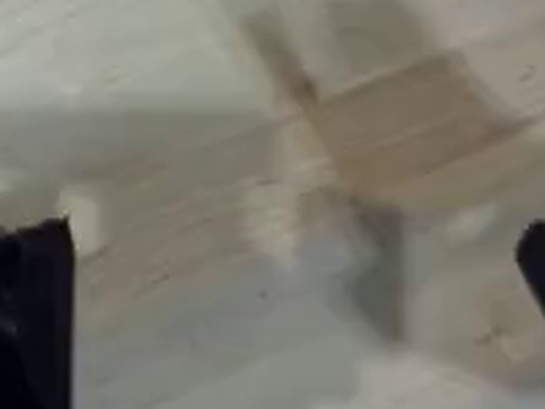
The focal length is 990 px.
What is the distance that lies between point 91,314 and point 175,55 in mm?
115

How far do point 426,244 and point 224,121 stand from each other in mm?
101

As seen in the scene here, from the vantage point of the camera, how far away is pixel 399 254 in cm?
44.3

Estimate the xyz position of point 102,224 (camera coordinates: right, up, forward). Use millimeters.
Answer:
(-71, -9, 410)

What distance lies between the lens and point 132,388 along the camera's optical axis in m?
0.412

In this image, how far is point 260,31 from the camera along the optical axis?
0.430m

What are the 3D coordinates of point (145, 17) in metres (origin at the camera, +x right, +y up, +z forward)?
(-0.054, 0.079, 0.417)

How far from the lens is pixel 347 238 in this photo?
17.21 inches

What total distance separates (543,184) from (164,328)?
176 millimetres

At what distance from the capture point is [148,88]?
0.417 m

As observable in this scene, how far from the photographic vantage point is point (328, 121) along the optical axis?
43.6 cm

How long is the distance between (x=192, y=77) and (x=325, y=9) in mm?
65

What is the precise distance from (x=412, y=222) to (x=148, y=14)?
0.143m

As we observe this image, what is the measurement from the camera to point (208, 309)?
42.1 centimetres

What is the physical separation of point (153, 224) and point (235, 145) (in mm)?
49

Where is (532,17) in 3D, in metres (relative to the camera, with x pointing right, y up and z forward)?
(0.110, 0.082, 0.461)

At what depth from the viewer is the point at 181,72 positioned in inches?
16.57

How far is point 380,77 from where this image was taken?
1.453 feet
